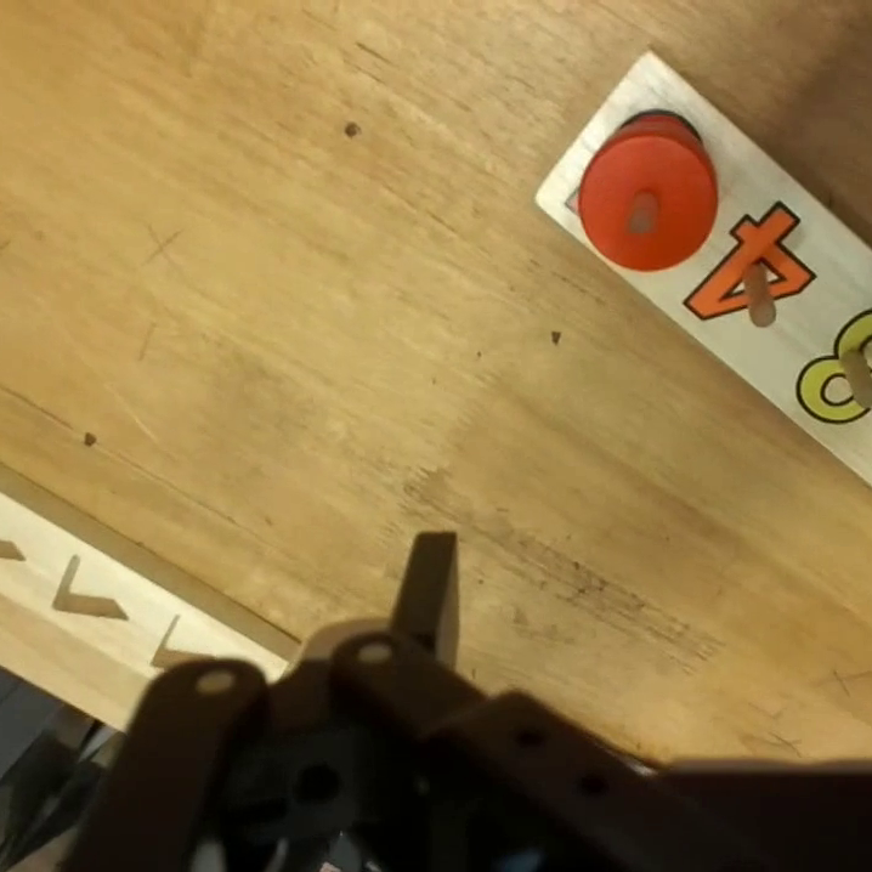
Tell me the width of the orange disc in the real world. 0.036 m
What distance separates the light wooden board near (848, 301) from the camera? 0.276 m
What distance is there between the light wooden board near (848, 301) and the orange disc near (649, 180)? 0.086 m
